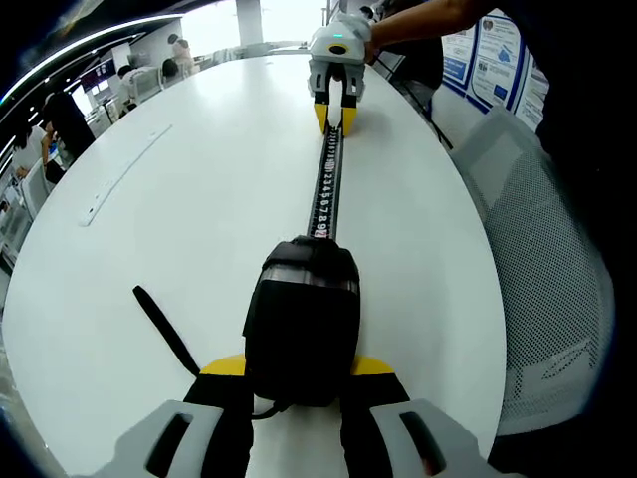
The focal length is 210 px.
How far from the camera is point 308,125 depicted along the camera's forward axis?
1.005ft

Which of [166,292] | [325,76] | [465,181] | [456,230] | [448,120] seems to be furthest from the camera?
[448,120]

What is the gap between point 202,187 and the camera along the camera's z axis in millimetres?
237

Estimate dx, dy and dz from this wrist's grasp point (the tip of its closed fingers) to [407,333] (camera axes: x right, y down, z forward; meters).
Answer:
(0.074, 0.004, 0.028)

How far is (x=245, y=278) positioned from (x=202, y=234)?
0.242 ft

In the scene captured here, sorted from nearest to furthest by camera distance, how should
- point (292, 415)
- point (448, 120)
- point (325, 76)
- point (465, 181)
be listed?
point (292, 415) → point (325, 76) → point (465, 181) → point (448, 120)

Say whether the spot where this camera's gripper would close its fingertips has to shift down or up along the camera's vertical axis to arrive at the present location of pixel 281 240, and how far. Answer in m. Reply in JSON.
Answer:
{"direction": "up", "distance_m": 0.069}

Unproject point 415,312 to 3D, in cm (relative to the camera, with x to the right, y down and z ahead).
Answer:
(8.7, 4.9, 15.2)

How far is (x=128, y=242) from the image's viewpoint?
20.0cm

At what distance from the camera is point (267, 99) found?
40.5cm

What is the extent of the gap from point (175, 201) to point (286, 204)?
15.0 cm

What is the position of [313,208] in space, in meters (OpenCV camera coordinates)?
(0.004, -0.044, 0.208)

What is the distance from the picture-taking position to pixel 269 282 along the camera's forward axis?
8.2 cm

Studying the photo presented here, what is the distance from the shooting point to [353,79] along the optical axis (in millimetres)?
242

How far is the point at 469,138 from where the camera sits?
0.831ft

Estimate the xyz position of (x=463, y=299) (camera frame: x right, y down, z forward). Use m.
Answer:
(0.142, 0.043, 0.153)

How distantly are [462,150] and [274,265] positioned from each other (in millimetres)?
399

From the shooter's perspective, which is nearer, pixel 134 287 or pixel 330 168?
pixel 134 287

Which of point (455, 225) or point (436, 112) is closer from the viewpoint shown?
point (455, 225)

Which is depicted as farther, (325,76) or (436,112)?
(436,112)

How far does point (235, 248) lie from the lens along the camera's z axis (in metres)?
0.188

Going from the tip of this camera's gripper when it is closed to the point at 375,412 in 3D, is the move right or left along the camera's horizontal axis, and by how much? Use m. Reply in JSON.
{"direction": "right", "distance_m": 0.020}

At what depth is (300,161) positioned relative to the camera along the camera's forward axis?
0.250 m

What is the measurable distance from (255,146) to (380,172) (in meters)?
0.182

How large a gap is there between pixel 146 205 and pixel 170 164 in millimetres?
95

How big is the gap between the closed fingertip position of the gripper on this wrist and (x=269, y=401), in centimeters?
6.1

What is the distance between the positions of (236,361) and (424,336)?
13.9cm
